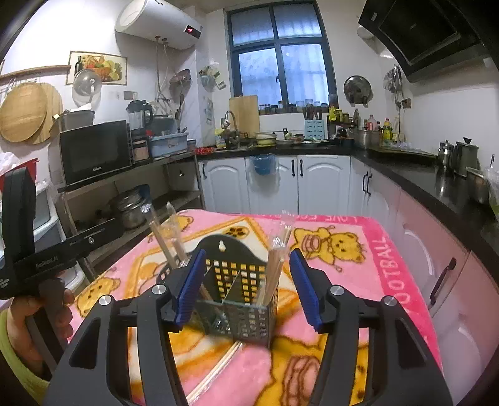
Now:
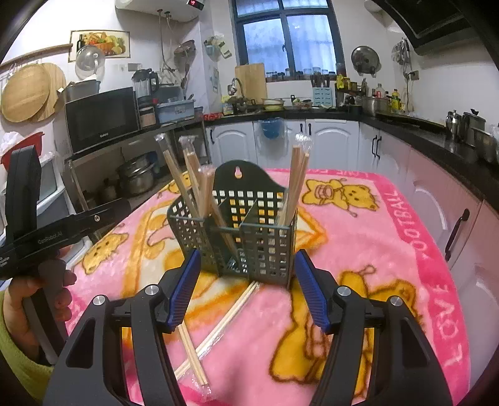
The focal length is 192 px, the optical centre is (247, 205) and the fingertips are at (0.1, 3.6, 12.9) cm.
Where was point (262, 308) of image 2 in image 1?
[244, 365]
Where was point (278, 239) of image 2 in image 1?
[257, 314]
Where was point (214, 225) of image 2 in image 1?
[200, 296]
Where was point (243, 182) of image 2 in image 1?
[227, 254]
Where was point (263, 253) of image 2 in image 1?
[245, 323]
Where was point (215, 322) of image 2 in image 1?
[203, 375]
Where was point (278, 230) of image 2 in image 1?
[257, 309]
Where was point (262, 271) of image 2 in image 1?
[244, 334]
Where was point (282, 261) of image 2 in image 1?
[262, 329]
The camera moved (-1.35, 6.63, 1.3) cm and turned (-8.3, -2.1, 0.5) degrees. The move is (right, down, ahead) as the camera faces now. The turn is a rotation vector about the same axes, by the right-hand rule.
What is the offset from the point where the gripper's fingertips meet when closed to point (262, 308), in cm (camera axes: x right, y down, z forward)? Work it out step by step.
In image 1: (244, 365)
Lens distortion: too large to triangulate
Estimated depth ≈ 22.7 cm
Right of the camera ≈ 1.9 cm
Down from the camera ≈ 13.7 cm
Offset = (right, down, depth) - fingertips = (1.9, 13.7, 22.7) - (0.1, 3.6, 12.9) = (1.8, 10.1, 9.8) cm
Between the fingers? no
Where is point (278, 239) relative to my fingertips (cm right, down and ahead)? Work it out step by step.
In image 1: (257, 314)
Lens distortion: too large to triangulate
Estimated depth ≈ 21.5 cm
Right of the camera = (x - centre x) * depth / focal length = (278 - 247) * 21.5 / 192 = 3.5 cm
Down from the camera = (y - centre y) * depth / focal length = (239 - 205) * 21.5 / 192 = 3.8 cm
Offset = (right, down, depth) - fingertips = (3.5, 3.8, 21.5) - (0.1, 3.6, 12.9) = (3.4, 0.2, 8.6) cm
Between the fingers? no
